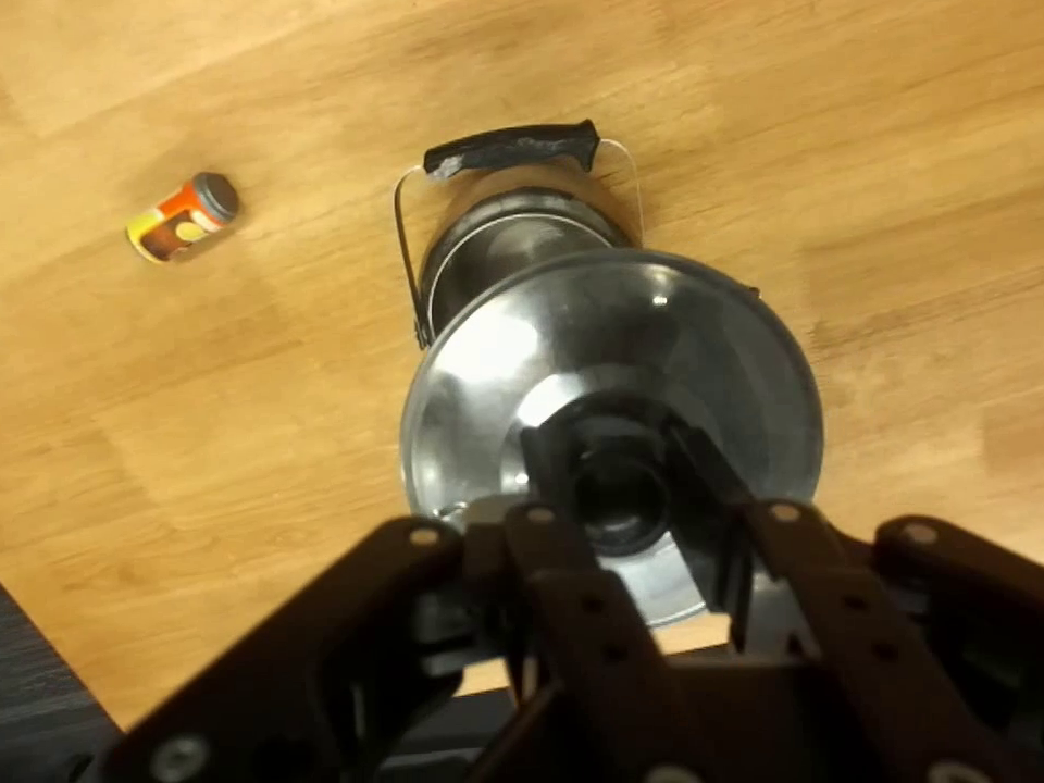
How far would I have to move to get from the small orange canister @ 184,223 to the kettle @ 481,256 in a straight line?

Around 16.2 cm.

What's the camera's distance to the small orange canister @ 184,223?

Around 40.7 cm.

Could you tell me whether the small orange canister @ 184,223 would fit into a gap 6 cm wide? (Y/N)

Y.

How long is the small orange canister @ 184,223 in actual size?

Around 6.0 cm.

